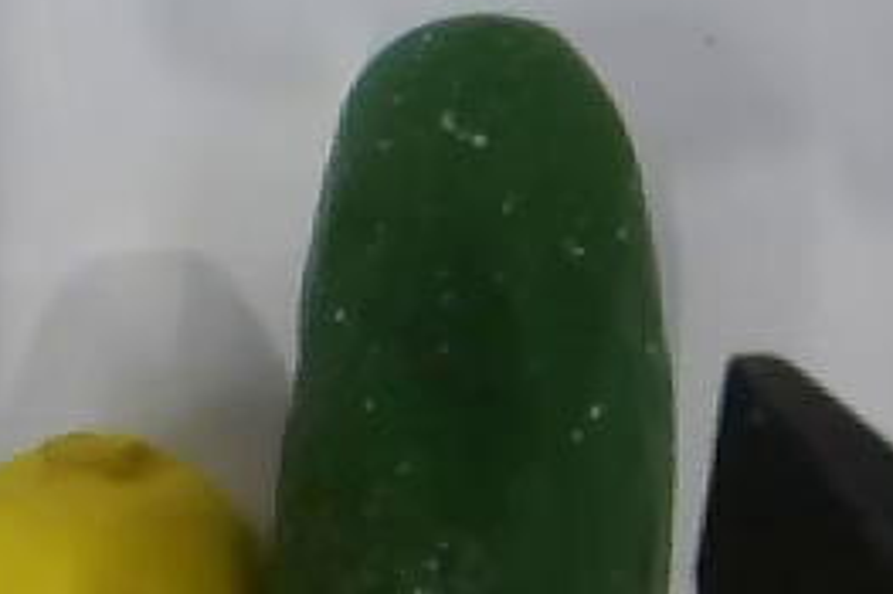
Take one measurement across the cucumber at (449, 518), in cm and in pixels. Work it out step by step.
Actual size ≈ 4.0 cm
Endpoints: (278, 501), (667, 540)
Apparent size = sqrt((667 - 278)^2 + (540 - 501)^2) = 391 px
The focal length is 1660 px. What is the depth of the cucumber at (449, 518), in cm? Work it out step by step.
Depth = focal length * actual size / apparent size = 1660 * 4.0 / 391 = 17.0 cm
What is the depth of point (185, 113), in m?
0.224
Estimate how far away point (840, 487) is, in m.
0.097
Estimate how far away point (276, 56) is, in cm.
22.1
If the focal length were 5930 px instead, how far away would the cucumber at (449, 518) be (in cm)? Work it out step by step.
Depth = focal length * actual size / apparent size = 5930 * 4.0 / 391 = 60.7 cm
